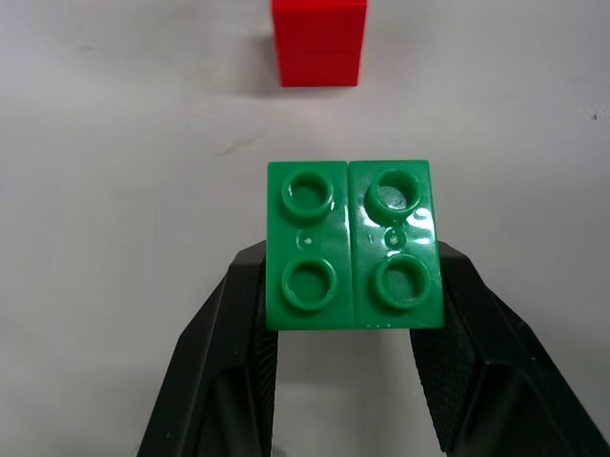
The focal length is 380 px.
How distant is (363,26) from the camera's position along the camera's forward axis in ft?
0.407

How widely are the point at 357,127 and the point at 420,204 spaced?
0.075m

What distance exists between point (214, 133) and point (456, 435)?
0.127 m

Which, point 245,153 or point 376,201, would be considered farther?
point 245,153

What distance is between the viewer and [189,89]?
15.5 centimetres

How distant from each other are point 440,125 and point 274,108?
6.5cm

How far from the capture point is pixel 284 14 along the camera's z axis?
0.394ft

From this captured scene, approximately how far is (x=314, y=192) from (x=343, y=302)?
0.023 metres

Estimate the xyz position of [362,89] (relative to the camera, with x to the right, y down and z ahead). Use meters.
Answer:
(0.023, -0.056, 0.150)

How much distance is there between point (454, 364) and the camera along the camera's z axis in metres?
0.066

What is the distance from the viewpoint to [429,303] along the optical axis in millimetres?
71

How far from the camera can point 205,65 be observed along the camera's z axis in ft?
0.521

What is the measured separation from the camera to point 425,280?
2.79 inches

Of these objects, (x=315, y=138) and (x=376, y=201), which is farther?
(x=315, y=138)

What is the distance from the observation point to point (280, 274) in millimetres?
73

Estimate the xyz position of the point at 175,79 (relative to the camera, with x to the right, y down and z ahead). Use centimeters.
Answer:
(-5.4, -6.3, 15.8)

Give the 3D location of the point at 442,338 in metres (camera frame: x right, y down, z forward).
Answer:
(0.027, 0.021, 0.072)

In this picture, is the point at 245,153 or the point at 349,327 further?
the point at 245,153

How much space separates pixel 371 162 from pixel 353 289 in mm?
27

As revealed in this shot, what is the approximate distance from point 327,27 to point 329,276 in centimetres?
9.3

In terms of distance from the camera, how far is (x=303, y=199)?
0.254 feet
